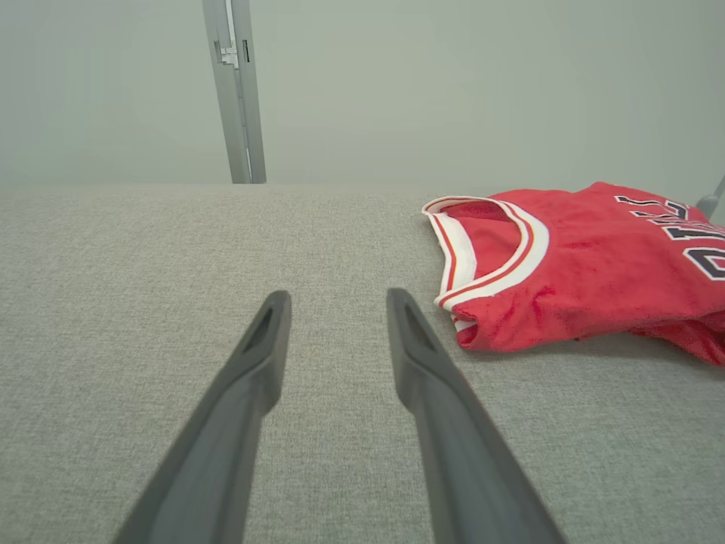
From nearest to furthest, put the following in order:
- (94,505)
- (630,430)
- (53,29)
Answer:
1. (94,505)
2. (630,430)
3. (53,29)

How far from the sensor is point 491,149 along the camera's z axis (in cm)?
71.1

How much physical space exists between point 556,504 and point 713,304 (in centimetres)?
14.9

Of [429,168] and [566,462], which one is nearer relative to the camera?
[566,462]

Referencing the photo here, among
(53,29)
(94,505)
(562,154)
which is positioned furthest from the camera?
(562,154)

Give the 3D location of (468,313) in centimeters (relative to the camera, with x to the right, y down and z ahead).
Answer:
(6.1, 2.4, 22.1)

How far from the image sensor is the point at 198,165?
65.9 centimetres

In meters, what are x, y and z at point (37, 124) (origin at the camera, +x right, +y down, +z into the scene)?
(-0.568, -0.260, 0.574)

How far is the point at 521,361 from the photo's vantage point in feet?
0.765

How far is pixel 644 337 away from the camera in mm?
262

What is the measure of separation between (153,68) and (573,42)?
685 mm

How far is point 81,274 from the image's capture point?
27.1cm

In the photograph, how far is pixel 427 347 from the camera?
90 millimetres

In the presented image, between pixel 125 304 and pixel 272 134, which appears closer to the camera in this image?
pixel 125 304

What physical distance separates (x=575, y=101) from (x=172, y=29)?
68.7 cm

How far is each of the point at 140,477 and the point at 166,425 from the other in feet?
0.089

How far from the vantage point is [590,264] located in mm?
243

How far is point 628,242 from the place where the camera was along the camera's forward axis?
24.7cm

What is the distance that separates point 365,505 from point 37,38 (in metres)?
0.772

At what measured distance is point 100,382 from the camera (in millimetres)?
199

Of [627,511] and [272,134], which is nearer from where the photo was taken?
[627,511]

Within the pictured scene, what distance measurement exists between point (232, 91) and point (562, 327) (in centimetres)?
59.7

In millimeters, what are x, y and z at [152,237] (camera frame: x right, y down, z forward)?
(-189, -31, 313)
